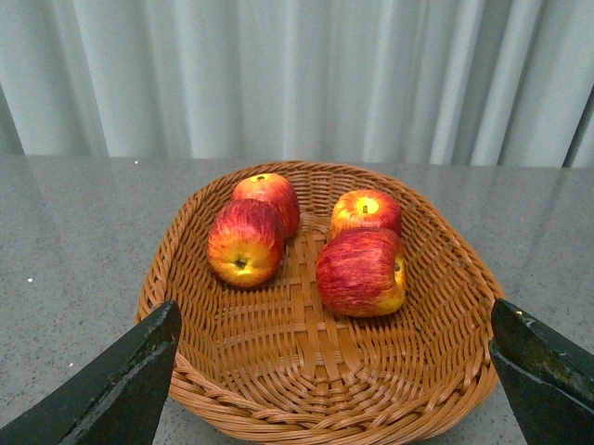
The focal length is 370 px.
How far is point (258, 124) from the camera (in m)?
0.66
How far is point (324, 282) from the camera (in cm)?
27.0
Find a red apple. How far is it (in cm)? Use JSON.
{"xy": [273, 189], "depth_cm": 35.5}
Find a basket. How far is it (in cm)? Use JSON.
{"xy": [273, 368], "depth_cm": 25.0}
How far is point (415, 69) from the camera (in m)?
0.60
